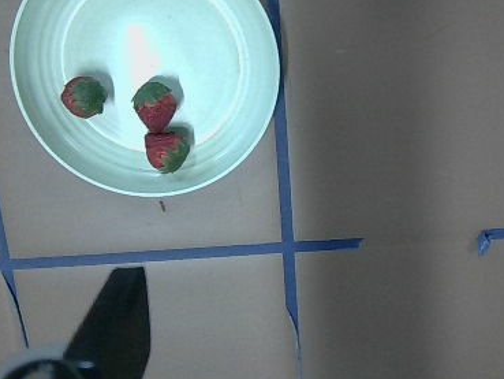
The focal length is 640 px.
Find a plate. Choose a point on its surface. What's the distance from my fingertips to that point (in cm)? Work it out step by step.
Where the fingertips would meet: at (338, 283), depth ≈ 15.9 cm
Plate: at (134, 7), depth ≈ 47.9 cm
Forward = object depth - fingertip depth = 47.9 - 15.9 = 32.0 cm
Right of the fingertips ≈ -13.0 cm
Down from the fingertips ≈ -12.8 cm
Distance = √(forward² + right² + down²) = √(32.0² + (-13.0)² + (-12.8)²) = 36.8 cm
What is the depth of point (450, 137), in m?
0.52
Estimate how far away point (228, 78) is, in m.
0.49
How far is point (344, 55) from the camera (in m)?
0.50
